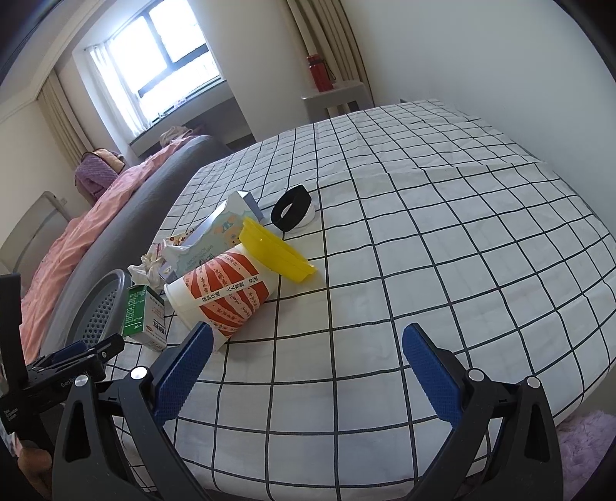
Does the yellow lid come in narrower than 4 cm?
(1) No
(2) Yes
2
If the yellow lid seen at x=277, y=250 marks the destination, how far should the paper cup seen at x=226, y=293 travel left/right, up/down and forward/back as the camera sees it?
(1) 3.8 cm to the left, then 3.2 cm down, then 0.6 cm forward
(2) 3.8 cm to the left, then 3.2 cm up, then 0.6 cm forward
(3) 3.8 cm to the right, then 3.2 cm down, then 0.6 cm forward
(4) 3.8 cm to the right, then 3.2 cm up, then 0.6 cm forward
4
